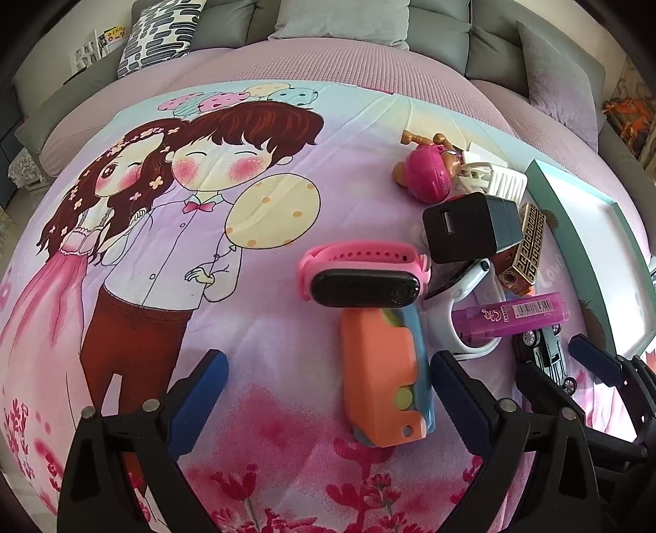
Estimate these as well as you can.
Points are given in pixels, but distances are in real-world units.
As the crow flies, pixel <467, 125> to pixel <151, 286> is 36.5 centimetres.
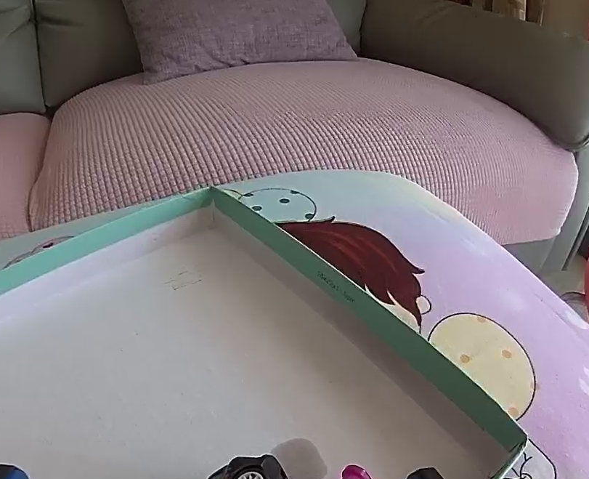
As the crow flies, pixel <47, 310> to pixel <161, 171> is 21.9 centimetres.
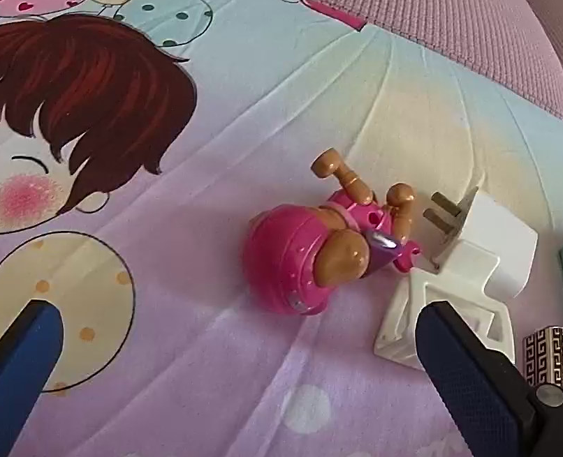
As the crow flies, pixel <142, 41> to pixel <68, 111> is 6.4 centimetres.
